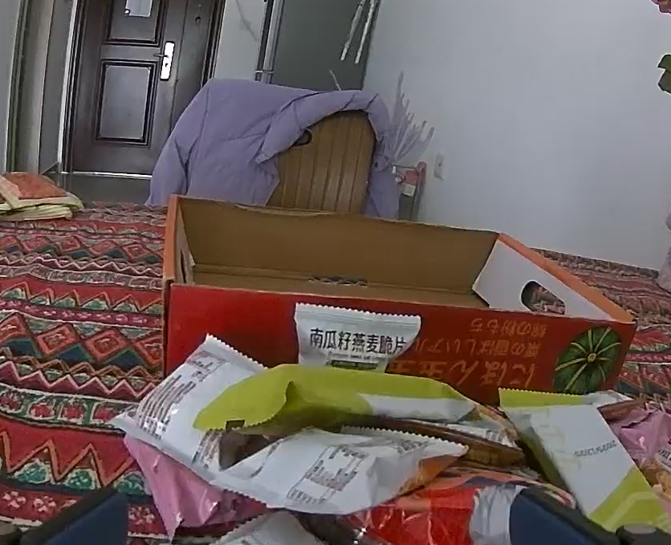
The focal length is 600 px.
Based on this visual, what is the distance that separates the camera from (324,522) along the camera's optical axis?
0.208m

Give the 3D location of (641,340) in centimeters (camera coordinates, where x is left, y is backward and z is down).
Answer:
(-33.1, -58.5, 6.5)

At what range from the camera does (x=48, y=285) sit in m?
0.458

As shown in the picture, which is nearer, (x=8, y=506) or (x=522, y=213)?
(x=8, y=506)

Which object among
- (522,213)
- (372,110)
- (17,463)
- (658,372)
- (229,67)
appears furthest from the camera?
(229,67)

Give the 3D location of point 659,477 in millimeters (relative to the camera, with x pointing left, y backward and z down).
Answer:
(-194, -303, 115)

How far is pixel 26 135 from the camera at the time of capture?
143.40 inches

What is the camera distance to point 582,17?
1357mm

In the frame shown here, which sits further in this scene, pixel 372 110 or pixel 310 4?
pixel 310 4

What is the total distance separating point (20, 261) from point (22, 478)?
1.049ft

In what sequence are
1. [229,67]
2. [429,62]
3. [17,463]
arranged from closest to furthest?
[17,463]
[429,62]
[229,67]

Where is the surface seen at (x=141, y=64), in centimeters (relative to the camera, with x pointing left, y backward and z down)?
(152.8, -445.2, -170.4)

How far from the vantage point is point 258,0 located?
14.662ft

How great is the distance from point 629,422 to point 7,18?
11.363 feet

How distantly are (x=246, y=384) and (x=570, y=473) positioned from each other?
6.11 inches

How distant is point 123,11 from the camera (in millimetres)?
4285

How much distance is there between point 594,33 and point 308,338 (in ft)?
4.483

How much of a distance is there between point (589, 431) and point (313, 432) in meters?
0.152

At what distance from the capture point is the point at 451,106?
2107 millimetres

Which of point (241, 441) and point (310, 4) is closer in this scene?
point (241, 441)

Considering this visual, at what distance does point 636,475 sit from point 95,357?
32.2 cm

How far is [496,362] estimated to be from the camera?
1.236ft

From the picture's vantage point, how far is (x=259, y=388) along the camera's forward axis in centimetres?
24.0
